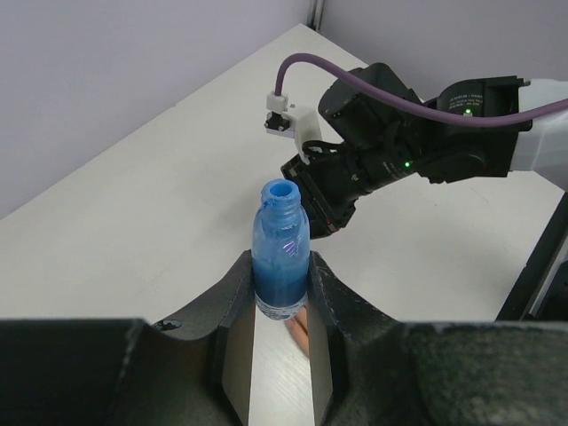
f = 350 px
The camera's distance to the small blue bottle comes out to four inches.
